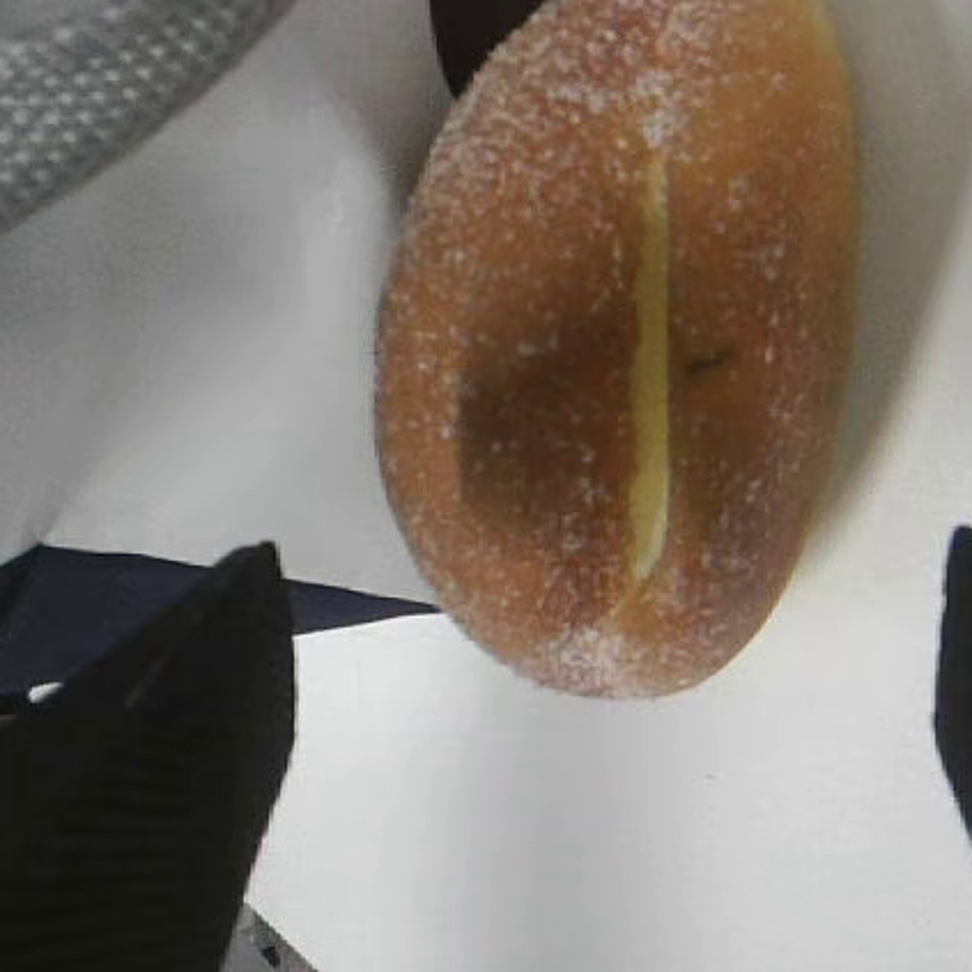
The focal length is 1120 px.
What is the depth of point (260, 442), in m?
0.180
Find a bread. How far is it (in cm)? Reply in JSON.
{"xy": [614, 318], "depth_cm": 14.0}
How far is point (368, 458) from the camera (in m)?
0.187
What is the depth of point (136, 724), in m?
0.085
